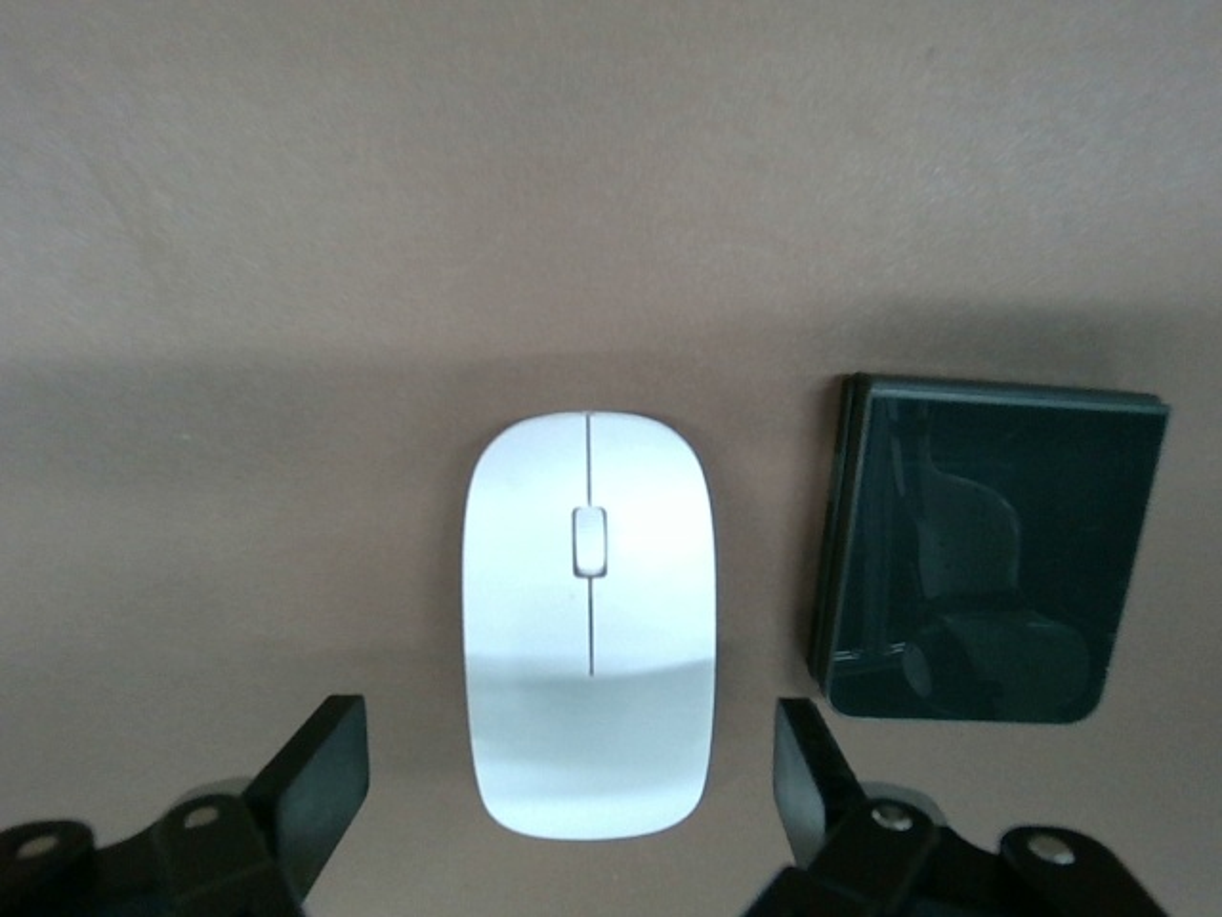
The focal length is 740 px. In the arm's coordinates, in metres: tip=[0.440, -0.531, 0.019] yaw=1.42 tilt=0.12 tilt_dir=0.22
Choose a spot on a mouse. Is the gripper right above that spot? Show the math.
Mouse: at (587, 524)
Spot straight below the gripper: (570, 733)
Offset right in the picture ≈ 0.005 m
Offset up in the picture ≈ 0.049 m
Picture right, in the arm's axes = (cos(yaw), sin(yaw)) = (cos(1.42), sin(1.42)) = (0.150, 0.989)
Picture up, in the arm's axes = (-sin(yaw), cos(yaw)) = (-0.989, 0.150)
Move = offset right × picture right + offset up × picture up = 0.005 × (0.150, 0.989) + 0.049 × (-0.989, 0.150) = (-0.048, 0.012) m
Target = tip + move = (0.440, -0.531) + (-0.048, 0.012) = (0.392, -0.519) m
Distance to move = √((-0.048)² + 0.012²) = 0.049 m
Lined up (within 0.02 m)? 0.049 ≥ 0.02, so no
